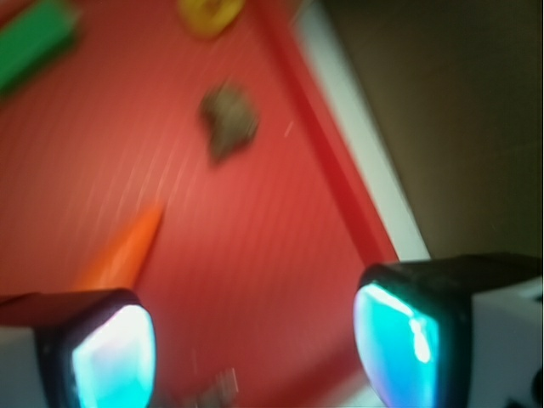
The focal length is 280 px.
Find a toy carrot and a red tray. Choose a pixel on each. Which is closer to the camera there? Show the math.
Toy carrot: pixel (117, 265), depth: about 14.3 cm
Red tray: pixel (270, 233), depth: about 17.9 cm
Comparison: 14.3 < 17.9
Closer: toy carrot
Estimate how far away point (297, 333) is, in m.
0.178
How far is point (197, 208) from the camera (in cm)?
16.8
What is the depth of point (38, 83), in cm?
14.9
